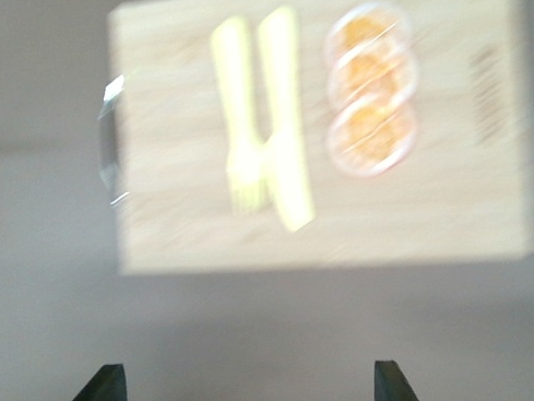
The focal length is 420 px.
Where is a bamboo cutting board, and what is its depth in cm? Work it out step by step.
Pixel: (457, 202)
Endpoints: (116, 120), (528, 103)
Size in the image = √((528 − 116)² + (120 − 103)²) = 412 px
True size ≈ 34.2 cm
Distance from the camera = focal length × true size / size in the image = 420 × 34.2 / 412 = 34.9 cm
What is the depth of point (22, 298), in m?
0.411
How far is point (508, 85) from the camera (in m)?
0.316
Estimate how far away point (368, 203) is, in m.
0.336
